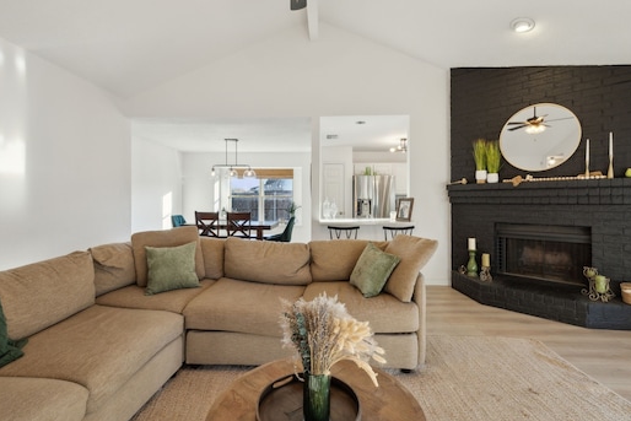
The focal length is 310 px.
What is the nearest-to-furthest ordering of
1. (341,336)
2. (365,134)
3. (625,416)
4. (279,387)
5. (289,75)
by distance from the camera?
(341,336) → (279,387) → (625,416) → (289,75) → (365,134)

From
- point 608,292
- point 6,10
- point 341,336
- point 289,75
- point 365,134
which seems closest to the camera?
point 341,336

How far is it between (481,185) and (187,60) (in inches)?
161

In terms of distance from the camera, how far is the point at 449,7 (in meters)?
3.11

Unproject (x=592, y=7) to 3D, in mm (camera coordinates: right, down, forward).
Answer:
(2399, -1759, 2651)

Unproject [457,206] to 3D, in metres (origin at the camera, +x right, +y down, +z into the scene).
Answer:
(1.91, -0.05, 4.18)

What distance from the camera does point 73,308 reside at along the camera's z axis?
1.99 m

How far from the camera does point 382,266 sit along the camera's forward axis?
2344 mm

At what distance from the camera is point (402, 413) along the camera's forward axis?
114 centimetres

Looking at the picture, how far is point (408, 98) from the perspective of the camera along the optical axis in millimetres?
4207

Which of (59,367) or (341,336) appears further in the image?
(59,367)

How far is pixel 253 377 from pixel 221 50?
4.09 meters

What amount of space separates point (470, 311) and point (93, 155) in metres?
4.75

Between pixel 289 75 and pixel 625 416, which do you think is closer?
pixel 625 416

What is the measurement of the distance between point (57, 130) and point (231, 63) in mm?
2230

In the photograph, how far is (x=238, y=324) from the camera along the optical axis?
83.9 inches

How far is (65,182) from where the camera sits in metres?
3.34

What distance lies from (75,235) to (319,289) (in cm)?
294

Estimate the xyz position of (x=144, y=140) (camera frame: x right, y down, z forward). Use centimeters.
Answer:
(-355, -146, 634)

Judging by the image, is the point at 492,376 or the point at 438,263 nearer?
the point at 492,376

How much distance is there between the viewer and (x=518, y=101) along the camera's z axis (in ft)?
12.2

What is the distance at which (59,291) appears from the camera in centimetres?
192

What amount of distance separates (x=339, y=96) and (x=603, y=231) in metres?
3.33
